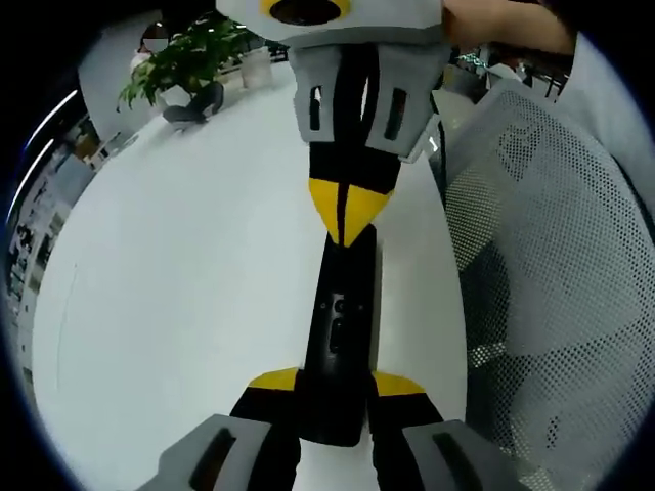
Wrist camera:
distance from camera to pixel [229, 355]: 129 millimeters
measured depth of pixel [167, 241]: 179 millimeters
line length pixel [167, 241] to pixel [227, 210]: 80 millimeters
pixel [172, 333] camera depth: 133 millimeters
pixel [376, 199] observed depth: 117 millimeters
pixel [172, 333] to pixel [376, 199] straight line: 186 millimeters
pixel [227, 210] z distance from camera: 197 millimeters
